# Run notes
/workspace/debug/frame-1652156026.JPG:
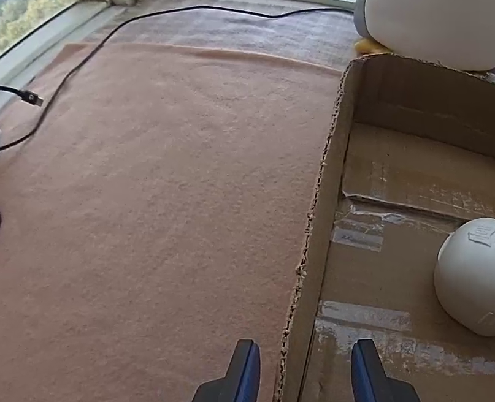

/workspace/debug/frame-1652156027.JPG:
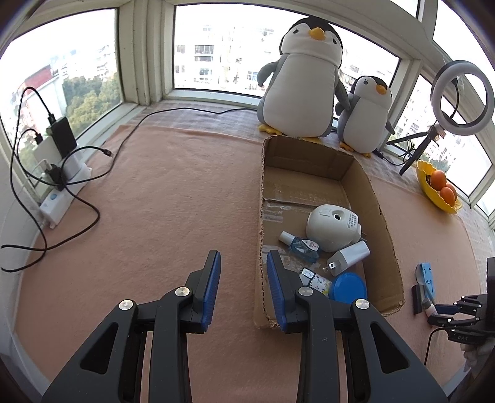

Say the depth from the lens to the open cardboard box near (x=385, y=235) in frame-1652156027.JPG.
The depth is 19.4 centimeters.
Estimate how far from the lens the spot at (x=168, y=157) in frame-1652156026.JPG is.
Around 26.6 centimeters.
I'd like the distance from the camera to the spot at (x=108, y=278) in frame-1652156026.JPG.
About 20.7 centimeters from the camera.
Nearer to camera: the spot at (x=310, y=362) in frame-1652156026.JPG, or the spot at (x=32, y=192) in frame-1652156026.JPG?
The nearer one is the spot at (x=310, y=362) in frame-1652156026.JPG.
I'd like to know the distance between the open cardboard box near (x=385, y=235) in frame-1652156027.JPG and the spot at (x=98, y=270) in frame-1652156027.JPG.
Just about 36.7 centimeters.
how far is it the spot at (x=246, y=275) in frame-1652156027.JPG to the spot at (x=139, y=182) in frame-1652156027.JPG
~21.6 centimeters
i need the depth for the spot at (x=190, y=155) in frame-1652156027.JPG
Estimated at 32.1 centimeters.
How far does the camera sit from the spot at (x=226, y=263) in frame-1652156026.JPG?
20.8 centimeters.
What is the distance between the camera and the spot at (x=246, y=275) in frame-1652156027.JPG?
That's 20.7 centimeters.
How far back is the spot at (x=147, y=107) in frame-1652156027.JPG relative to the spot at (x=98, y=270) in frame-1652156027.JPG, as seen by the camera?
The spot at (x=147, y=107) in frame-1652156027.JPG sits 26.6 centimeters further back.
